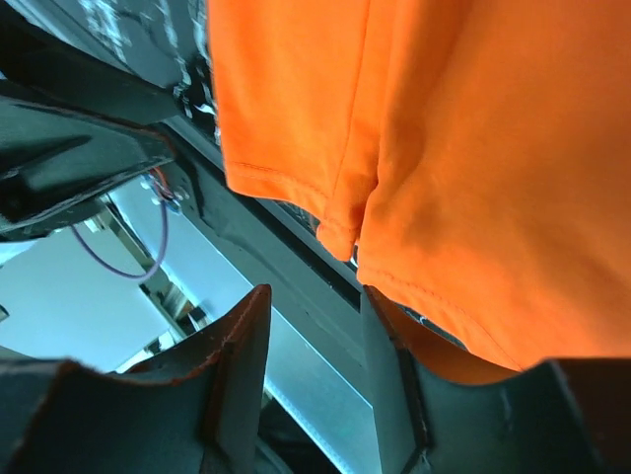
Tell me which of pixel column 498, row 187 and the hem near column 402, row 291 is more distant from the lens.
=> It would be the hem near column 402, row 291.
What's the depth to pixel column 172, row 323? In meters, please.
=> It's 2.208 m away.
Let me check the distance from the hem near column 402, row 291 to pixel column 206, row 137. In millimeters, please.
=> Straight line: 185 mm.
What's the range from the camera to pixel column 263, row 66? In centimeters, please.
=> Pixel column 263, row 66 sits about 16.8 cm away.
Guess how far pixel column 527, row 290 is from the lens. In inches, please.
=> 5.3 in from the camera.
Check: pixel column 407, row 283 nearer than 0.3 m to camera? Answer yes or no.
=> yes
